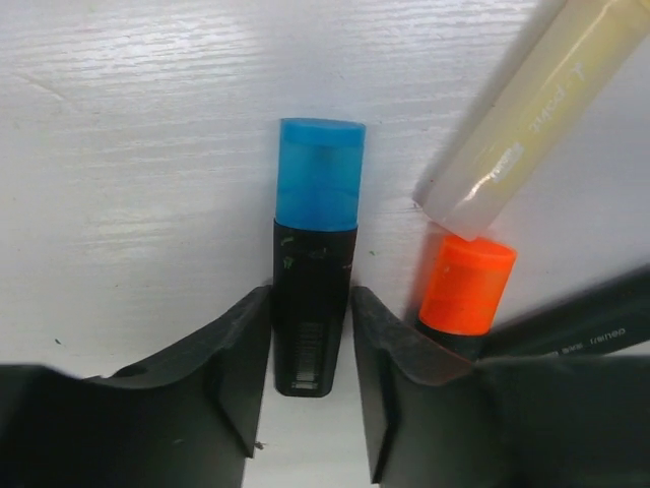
Distance from camera to the cream barrel at (538,92): does it exceed 70 mm? Yes or no?
yes
distance camera the blue cap
115 mm
At which pixel can you see an orange cap, and how far away, in mm?
(467,285), 136 mm
Does the surface at (157,138) appear deeper in the image than the surface at (374,324)? Yes or no?
yes
